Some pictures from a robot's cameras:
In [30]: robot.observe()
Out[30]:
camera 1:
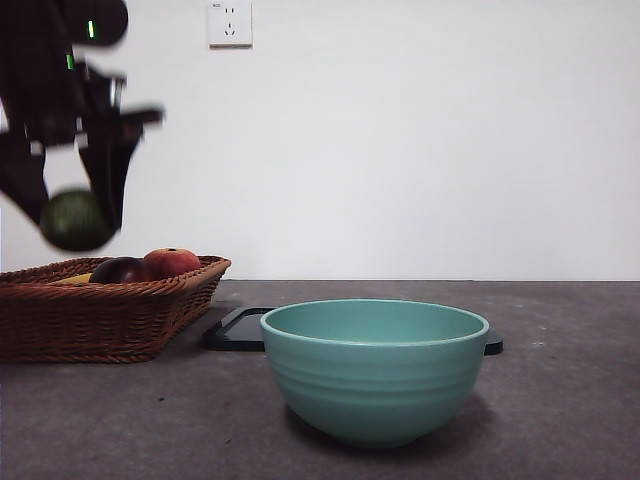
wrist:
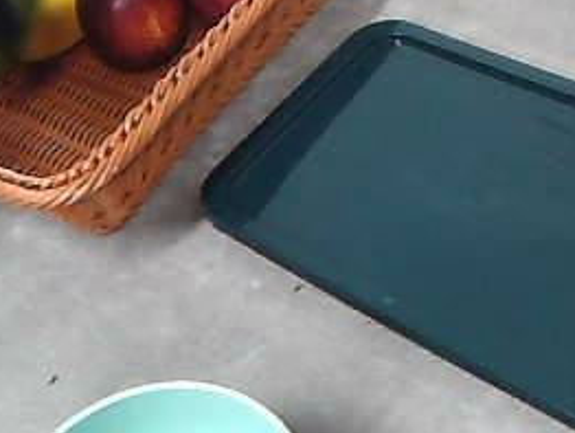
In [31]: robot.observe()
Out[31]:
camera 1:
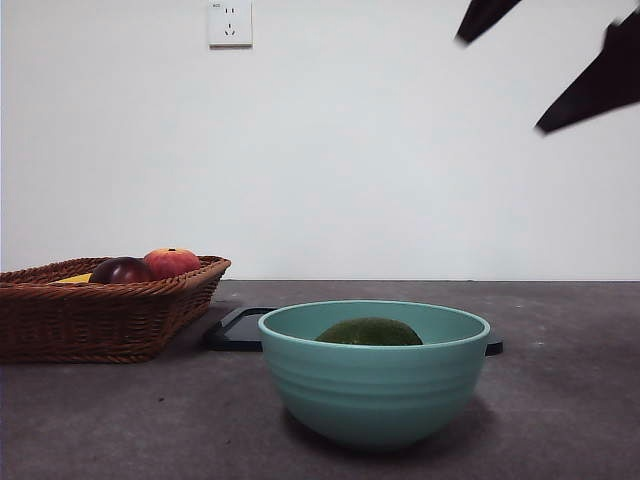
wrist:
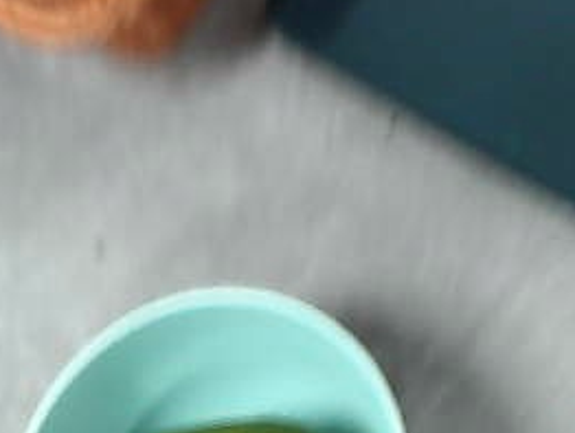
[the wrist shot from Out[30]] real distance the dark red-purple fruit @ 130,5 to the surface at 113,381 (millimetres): 205
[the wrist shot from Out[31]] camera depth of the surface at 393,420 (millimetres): 249
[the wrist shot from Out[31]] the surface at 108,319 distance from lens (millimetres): 368
